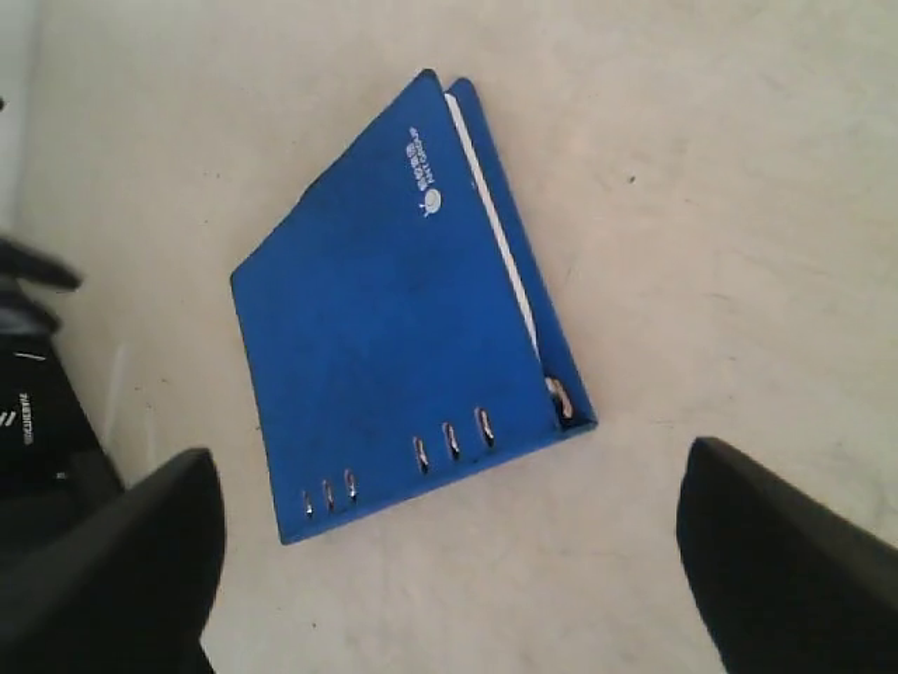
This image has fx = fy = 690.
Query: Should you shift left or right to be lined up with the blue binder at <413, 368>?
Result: left
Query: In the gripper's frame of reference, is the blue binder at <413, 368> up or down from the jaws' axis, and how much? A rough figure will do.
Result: 0.05 m down
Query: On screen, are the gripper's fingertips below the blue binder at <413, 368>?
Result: yes
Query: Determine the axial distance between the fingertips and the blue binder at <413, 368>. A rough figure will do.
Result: roughly 0.15 m
